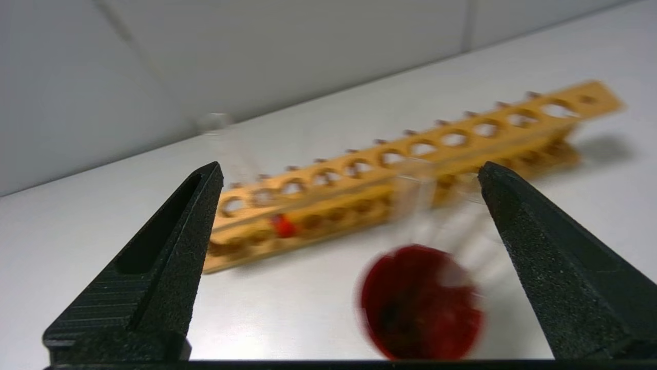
**Find the real distance, not the image one, between the rack at pixel 381,172 and pixel 397,172. (Unit: cm)**
1.4 cm

**Let me check the distance from pixel 531,149 to pixel 307,71. (Unit: cm)**
29.4 cm

**Less than 70 cm between the lens and pixel 397,172?**
yes

**What's the z-distance of the rack at pixel 381,172 from the camera in cm?**
28.7 cm

**Depth to pixel 364,97, please. (Unit: cm)**
47.1 cm

